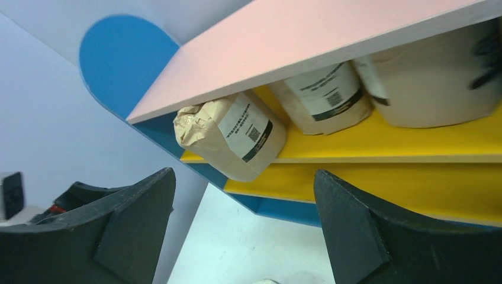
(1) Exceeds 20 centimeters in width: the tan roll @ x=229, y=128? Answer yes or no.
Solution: No
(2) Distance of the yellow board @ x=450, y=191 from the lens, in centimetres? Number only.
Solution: 31
